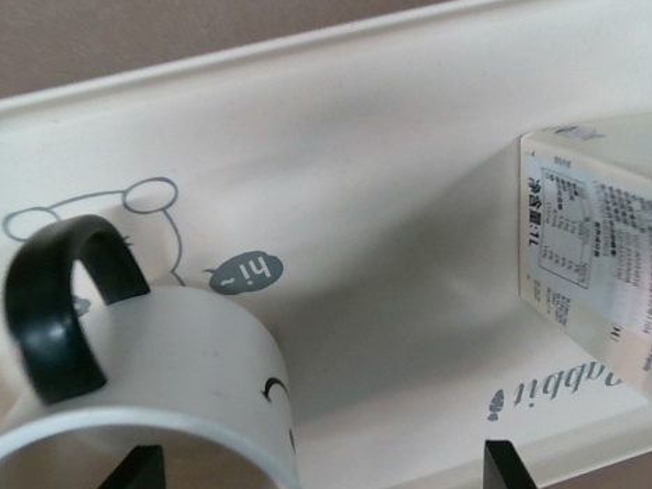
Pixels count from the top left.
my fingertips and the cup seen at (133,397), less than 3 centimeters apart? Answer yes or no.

No

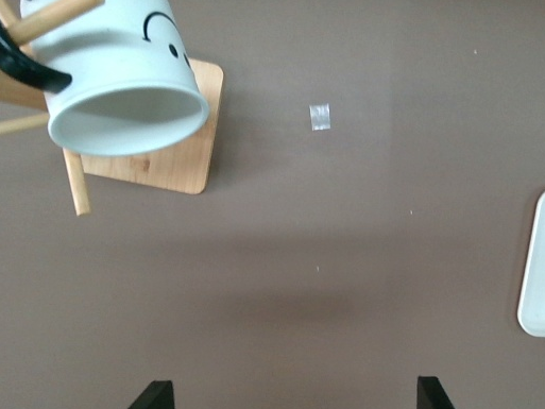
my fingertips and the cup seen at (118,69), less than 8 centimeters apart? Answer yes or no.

No

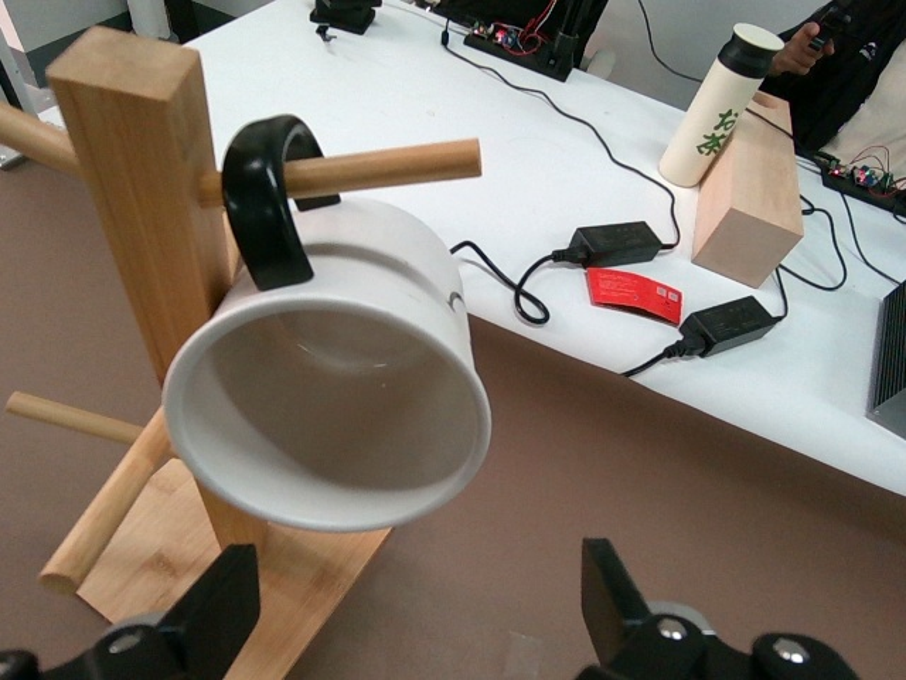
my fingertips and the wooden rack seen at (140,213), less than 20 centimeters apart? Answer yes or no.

Yes

